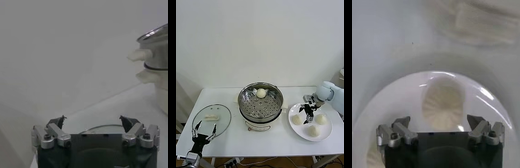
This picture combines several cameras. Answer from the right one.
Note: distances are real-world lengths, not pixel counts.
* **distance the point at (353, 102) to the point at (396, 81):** 4 in
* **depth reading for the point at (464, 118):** 12 in
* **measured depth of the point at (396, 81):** 11 in
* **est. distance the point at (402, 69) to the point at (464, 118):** 6 in
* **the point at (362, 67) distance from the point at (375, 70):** 1 in
